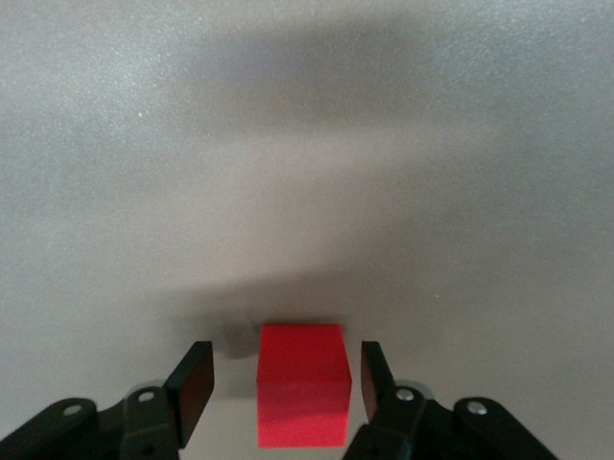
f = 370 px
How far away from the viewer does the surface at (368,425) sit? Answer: around 92 millimetres
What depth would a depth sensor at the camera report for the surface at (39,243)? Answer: around 144 millimetres
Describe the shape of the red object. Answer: The red object is shaped like a cube.
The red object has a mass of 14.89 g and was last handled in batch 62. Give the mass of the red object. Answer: 14.89 g
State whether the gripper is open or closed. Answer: It's open.
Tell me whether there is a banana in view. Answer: No, there is no banana in view.
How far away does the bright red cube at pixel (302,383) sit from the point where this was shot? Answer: around 134 millimetres
